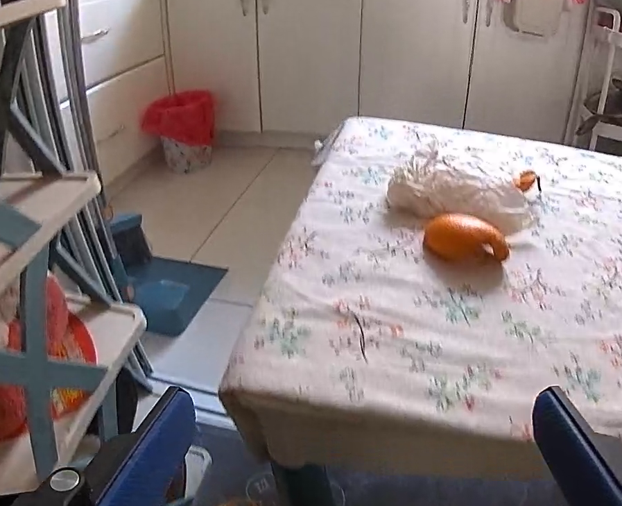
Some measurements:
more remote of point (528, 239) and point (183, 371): point (183, 371)
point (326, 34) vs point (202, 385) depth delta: 21.4 inches
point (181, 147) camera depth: 58.3 inches
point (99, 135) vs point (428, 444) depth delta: 40.0 inches
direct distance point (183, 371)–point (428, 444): 26.7 inches
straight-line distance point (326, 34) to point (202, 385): 46.0 inches
